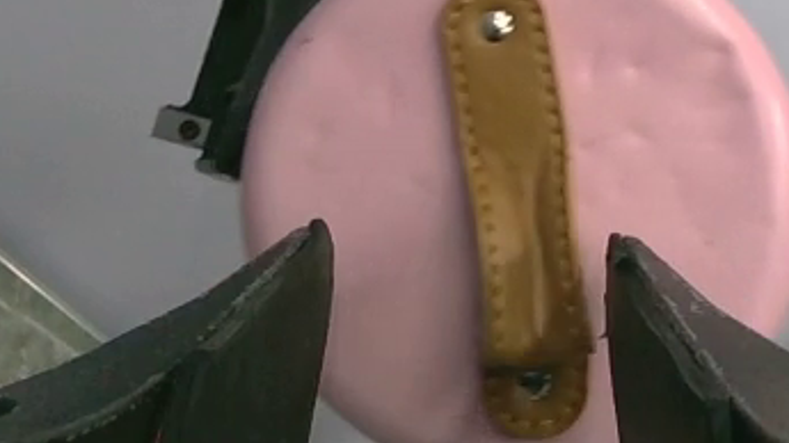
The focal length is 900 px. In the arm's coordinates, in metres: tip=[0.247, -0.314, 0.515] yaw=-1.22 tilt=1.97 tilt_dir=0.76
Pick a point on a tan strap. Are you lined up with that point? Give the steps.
Tan strap: at (497, 44)
Going straight down, the gripper lands at: (466, 248)
Error right in the picture ≈ -0.019 m (measured parallel to the ground, though from here the point appears right of the landing spot)
Error up in the picture ≈ 0.016 m
Picture right, in the arm's axes = (cos(yaw), sin(yaw)) = (cos(-1.22), sin(-1.22)) = (0.344, -0.939)
Picture up, in the arm's axes = (-sin(yaw), cos(yaw)) = (0.939, 0.344)
Move = error right * picture right + error up * picture up = -0.019 * (0.344, -0.939) + 0.016 * (0.939, 0.344) = (0.008, 0.023) m
New position = tip + move = (0.247, -0.314) + (0.008, 0.023) = (0.255, -0.291) m
Length of the move = sqrt(0.008^2 + 0.023^2) = 0.024 m
Lined up (within 0.02 m)? 0.024 >= 0.02, so no
